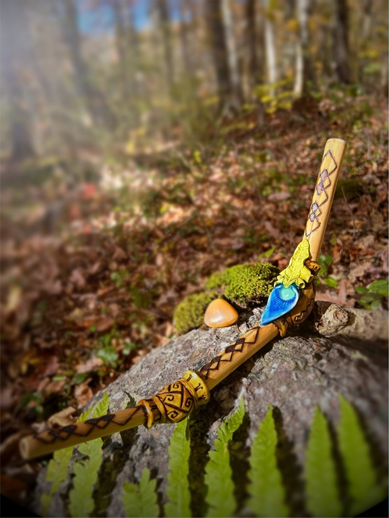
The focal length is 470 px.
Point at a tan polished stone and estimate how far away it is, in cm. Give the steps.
Position in the image: (220, 314)
Edges: (204, 315), (237, 313)
Size in the image = sqrt((237 - 204)^2 + (315 - 313)^2) = 33 px
Physical size ≈ 2.0 cm
Distance = focal length * physical size / size in the image = 470 * 2.0 / 33 = 28.5 cm
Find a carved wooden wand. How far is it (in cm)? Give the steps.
Position in the image: (237, 353)
Edges: (24, 457), (343, 156)
Size in the image = sqrt((343 - 24)^2 + (457 - 156)^2) = 439 px
Physical size ≈ 23.9 cm
Distance = focal length * physical size / size in the image = 470 * 23.9 / 439 = 25.6 cm
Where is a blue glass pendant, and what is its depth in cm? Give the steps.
Position in the image: (280, 302)
Edges: (260, 325), (296, 285)
Size in the image = sqrt((296 - 260)^2 + (325 - 285)^2) = 54 px
Physical size ≈ 2.9 cm
Distance = focal length * physical size / size in the image = 470 * 2.9 / 54 = 25.2 cm
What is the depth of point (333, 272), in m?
0.275
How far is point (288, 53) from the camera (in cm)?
41.1
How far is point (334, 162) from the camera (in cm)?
26.5
